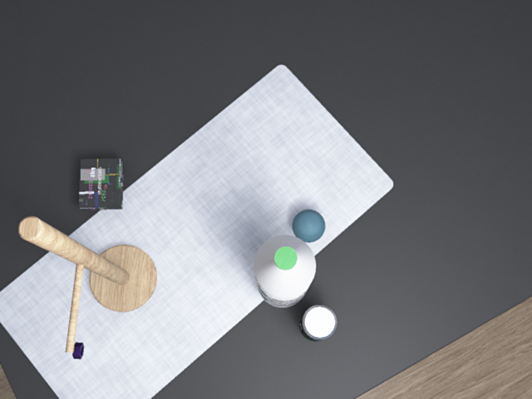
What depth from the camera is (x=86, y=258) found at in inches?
37.10

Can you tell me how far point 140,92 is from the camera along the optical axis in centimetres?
131.9

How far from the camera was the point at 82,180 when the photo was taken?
1.25 metres

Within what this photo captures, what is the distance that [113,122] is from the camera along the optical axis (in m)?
1.31

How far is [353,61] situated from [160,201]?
441mm

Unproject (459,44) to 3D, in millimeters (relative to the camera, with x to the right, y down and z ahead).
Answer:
(362, -290, 1336)

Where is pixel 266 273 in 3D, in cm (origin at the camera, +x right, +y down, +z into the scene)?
(0.1, 10.3, 98.6)

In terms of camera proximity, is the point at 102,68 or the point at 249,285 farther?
the point at 102,68

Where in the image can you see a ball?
(308,225)

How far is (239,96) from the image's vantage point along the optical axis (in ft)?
4.32

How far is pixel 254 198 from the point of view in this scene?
1274 millimetres

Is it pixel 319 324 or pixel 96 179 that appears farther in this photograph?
pixel 96 179

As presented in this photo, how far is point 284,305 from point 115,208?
1.137ft

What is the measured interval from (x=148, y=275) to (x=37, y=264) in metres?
0.20

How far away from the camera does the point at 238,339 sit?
1.22 metres

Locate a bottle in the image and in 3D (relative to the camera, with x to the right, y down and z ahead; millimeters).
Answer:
(283,270), at (24, 95, 949)

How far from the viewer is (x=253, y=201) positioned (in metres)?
1.27

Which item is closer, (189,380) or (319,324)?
(319,324)

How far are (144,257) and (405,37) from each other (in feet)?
2.06
